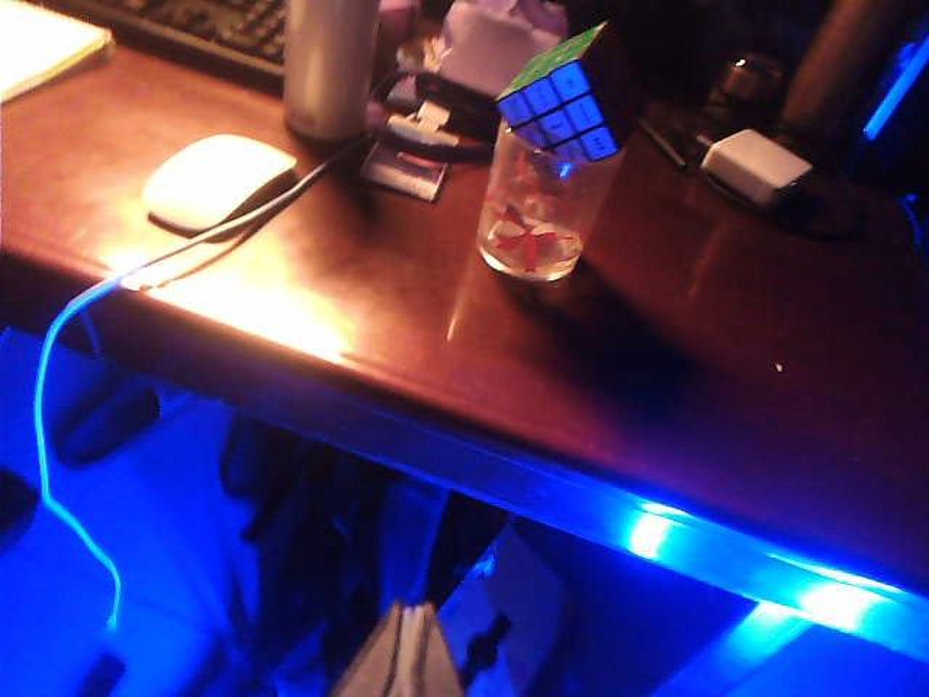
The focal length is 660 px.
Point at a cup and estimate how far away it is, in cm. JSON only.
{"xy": [543, 199], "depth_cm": 40.8}
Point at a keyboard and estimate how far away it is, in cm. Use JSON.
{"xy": [230, 37], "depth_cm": 55.7}
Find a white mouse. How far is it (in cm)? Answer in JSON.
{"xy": [221, 174], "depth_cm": 43.1}
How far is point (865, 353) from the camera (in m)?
0.474
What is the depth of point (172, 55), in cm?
55.7
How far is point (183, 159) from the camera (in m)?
0.432
